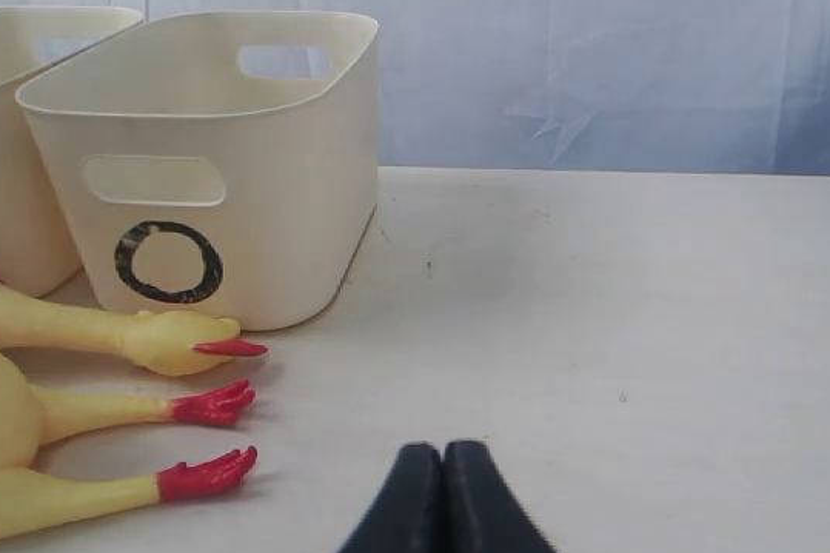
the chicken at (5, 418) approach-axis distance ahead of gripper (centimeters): 20.8
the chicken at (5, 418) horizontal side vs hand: left
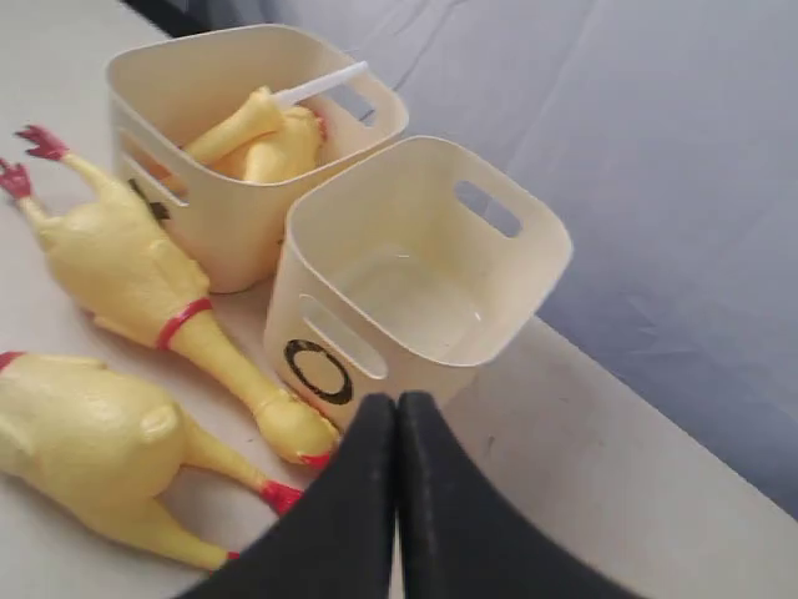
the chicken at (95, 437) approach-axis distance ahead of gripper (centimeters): 20.9
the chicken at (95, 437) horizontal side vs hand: left
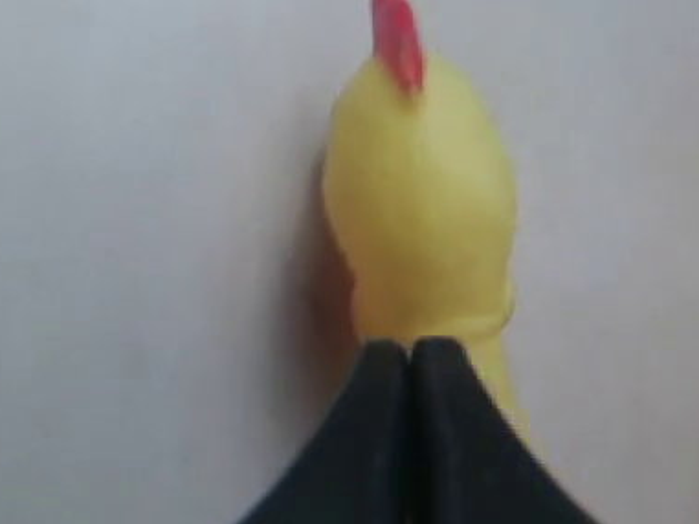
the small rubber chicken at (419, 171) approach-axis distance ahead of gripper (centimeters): 5.1
